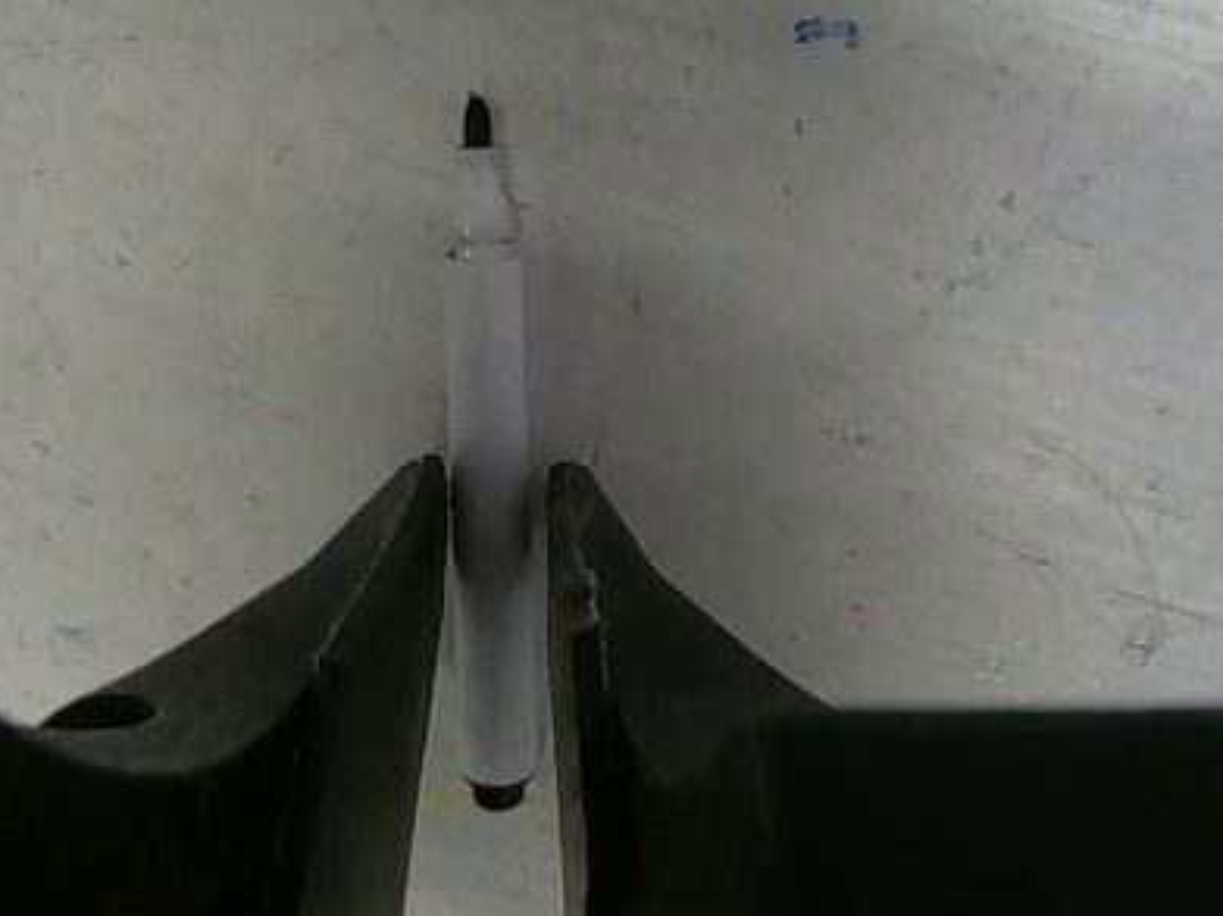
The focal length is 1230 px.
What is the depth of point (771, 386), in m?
0.141
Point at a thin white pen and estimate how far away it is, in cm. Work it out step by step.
Location: (498, 614)
Opposite edges: (481, 98), (505, 807)
Size in pixels = √((505 - 481)² + (807 - 98)²) = 709 px
Physical size ≈ 9.2 cm
Distance from the camera = focal length × physical size / size in pixels = 1230 × 9.2 / 709 = 16.0 cm
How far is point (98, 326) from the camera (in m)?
0.159
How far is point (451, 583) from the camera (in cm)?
15.5
